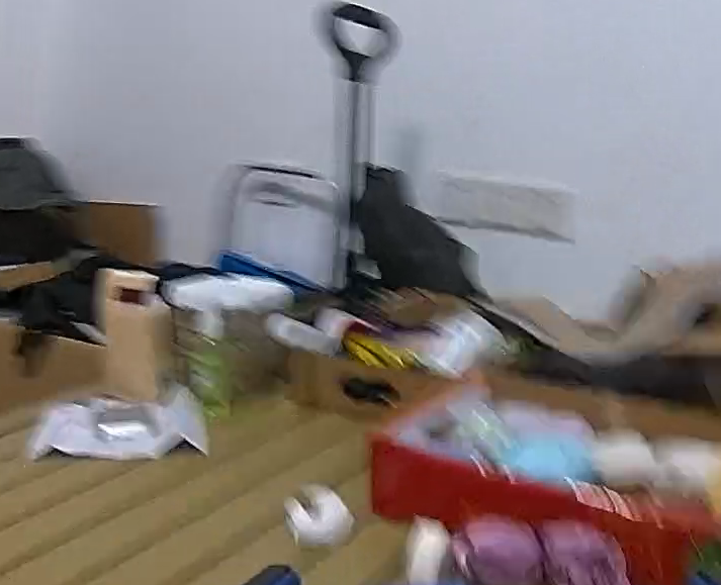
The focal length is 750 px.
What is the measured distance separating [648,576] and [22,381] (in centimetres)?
96.2

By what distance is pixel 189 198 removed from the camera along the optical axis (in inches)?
66.51

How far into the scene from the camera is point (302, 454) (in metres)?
0.708

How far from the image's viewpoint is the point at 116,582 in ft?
1.573

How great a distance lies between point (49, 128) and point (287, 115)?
2.648 feet

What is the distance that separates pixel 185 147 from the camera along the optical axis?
5.500ft

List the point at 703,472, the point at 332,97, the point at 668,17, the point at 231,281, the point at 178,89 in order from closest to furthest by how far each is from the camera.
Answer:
the point at 703,472 → the point at 231,281 → the point at 668,17 → the point at 332,97 → the point at 178,89

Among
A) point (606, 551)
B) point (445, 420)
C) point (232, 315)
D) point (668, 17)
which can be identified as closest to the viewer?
point (606, 551)

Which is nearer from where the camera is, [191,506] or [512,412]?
[191,506]

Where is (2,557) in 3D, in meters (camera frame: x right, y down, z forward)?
(-0.277, 0.184, 0.496)

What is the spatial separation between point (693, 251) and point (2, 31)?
1.798 metres

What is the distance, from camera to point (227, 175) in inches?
64.05

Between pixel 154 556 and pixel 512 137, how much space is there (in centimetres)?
99.6

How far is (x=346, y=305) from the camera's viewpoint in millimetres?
1102

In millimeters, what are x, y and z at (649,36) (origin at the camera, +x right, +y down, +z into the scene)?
(459, -441, 1142)

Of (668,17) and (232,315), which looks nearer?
(232,315)

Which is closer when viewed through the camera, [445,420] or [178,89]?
[445,420]

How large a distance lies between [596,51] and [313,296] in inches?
24.64

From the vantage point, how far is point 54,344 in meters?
1.047

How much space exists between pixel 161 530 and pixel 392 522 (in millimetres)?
184

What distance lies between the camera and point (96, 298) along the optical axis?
120.9 centimetres

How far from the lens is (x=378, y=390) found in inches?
30.92

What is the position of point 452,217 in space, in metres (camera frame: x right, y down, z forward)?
(0.166, -0.138, 1.374)
